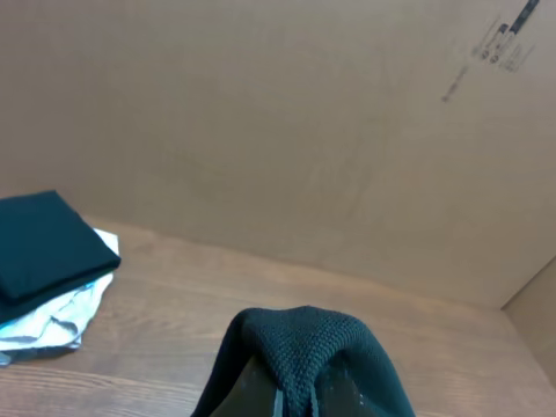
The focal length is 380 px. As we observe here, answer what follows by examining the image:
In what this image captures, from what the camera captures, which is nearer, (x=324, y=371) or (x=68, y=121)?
(x=324, y=371)

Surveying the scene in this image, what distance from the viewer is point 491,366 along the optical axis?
0.971 m

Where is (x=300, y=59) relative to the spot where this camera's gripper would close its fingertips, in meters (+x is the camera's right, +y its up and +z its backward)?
(0.037, 0.302, -0.582)

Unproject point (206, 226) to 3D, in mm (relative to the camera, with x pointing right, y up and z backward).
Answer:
(-170, -43, -917)

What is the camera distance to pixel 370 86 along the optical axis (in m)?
0.712

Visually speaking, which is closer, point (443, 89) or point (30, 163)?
point (443, 89)

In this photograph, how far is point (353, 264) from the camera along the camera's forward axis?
1.026 m

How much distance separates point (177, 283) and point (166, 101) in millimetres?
379

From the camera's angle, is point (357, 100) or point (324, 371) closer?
point (324, 371)

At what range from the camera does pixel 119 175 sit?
81.8cm

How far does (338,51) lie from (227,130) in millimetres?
260

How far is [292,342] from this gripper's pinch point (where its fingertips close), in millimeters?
16

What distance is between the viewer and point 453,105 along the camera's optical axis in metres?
0.745

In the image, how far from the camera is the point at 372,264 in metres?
1.029

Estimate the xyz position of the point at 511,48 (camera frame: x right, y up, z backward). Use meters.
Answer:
(0.438, 0.301, -0.676)

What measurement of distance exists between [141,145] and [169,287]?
11.83 inches

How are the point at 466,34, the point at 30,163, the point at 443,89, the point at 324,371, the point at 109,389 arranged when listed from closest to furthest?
the point at 324,371 < the point at 109,389 < the point at 466,34 < the point at 443,89 < the point at 30,163

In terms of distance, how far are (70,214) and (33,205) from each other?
5.8cm

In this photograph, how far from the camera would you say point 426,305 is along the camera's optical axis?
3.533 feet

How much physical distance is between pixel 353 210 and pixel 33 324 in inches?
26.15

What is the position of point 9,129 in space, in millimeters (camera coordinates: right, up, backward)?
(-512, 152, -743)

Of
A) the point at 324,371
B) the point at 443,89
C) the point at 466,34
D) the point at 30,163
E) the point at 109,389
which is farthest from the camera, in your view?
the point at 30,163

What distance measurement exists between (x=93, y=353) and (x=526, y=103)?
3.121 ft

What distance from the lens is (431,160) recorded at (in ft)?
2.709

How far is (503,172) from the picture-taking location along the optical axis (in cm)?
85.3

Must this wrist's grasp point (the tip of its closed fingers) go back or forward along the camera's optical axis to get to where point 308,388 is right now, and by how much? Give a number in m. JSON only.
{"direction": "back", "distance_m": 0.029}

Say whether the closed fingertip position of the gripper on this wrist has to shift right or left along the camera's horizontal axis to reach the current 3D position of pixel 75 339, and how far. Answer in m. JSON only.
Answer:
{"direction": "left", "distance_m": 0.325}
